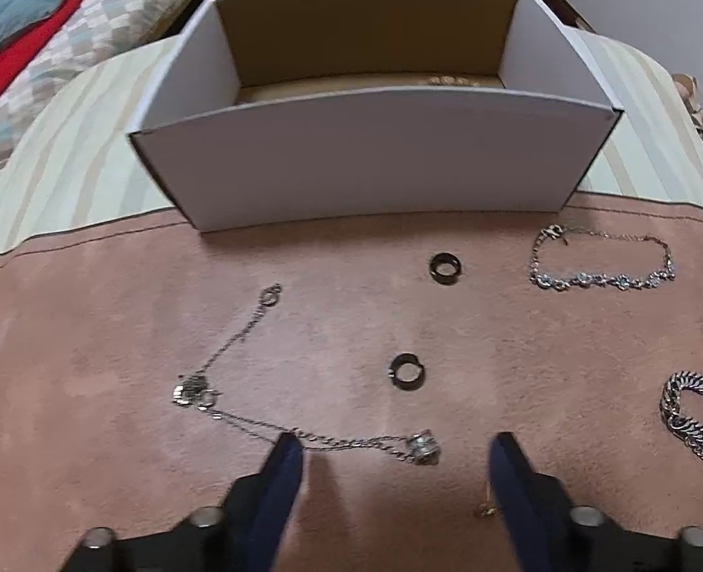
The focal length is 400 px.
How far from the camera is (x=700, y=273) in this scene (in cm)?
15.3

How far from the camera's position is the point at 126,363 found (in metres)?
0.154

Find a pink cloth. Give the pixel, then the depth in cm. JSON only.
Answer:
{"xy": [327, 542], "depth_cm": 11.9}

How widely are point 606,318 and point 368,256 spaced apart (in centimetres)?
10.9

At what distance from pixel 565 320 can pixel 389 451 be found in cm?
9.1

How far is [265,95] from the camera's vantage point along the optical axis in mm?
220

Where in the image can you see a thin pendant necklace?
[338,443]

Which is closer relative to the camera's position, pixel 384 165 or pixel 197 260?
pixel 384 165

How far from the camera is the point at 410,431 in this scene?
0.441 feet

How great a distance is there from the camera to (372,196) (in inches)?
6.43

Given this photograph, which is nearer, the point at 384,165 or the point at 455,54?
the point at 384,165

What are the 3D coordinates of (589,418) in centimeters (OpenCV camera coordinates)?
(9.5, 5.1, 12.9)

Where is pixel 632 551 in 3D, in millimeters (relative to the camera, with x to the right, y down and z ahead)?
(57, 53, 51)

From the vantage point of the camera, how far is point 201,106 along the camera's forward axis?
16.8 cm

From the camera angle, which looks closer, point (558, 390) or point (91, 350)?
point (558, 390)

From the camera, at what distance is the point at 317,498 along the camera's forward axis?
0.126m

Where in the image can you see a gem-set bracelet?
(603, 266)

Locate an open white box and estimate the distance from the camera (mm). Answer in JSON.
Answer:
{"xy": [372, 156], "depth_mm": 140}

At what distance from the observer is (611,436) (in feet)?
0.410

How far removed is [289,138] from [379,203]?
5.3cm

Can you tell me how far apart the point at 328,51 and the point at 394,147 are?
120mm
